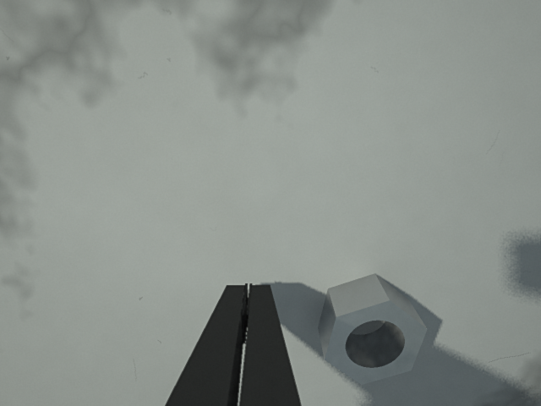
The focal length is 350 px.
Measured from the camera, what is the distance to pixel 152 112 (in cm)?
13.2

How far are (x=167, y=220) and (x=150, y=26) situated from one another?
7.4cm

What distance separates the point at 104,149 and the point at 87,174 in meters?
0.013

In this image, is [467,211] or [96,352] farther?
[96,352]

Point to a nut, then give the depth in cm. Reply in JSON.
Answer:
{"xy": [378, 344], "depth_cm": 16.1}

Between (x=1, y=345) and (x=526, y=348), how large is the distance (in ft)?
0.844

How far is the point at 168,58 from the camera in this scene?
12.6 cm

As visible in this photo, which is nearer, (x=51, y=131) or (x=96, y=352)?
(x=51, y=131)

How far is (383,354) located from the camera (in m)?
0.155

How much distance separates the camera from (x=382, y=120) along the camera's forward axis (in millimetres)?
134

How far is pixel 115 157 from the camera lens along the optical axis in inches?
5.44

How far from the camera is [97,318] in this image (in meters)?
0.164

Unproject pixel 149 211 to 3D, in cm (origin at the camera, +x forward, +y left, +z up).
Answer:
(14.6, 5.1, -0.4)

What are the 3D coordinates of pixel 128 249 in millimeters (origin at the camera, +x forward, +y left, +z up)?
(152, 62, -20)

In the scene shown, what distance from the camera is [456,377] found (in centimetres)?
17.9

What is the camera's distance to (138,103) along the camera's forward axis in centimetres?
13.1

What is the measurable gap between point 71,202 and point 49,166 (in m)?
0.016

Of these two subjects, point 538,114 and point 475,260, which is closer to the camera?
point 538,114
